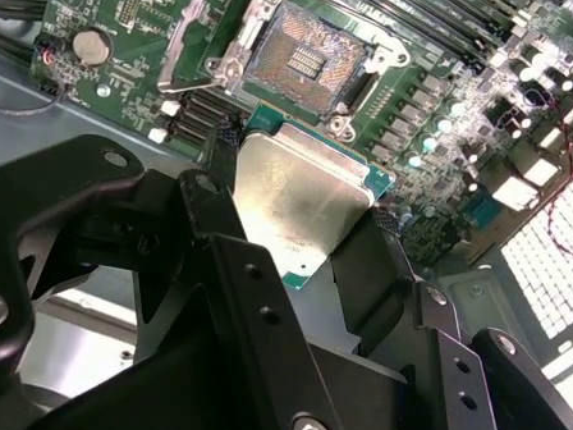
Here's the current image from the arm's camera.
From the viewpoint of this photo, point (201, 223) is 9.9 centimetres away.
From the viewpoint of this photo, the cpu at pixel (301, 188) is 14.4 centimetres away.
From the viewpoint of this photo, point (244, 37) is 27.9 centimetres away.
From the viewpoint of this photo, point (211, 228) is 9.9 centimetres away.
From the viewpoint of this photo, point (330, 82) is 30.0 centimetres away.
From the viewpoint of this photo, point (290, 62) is 29.2 centimetres away.
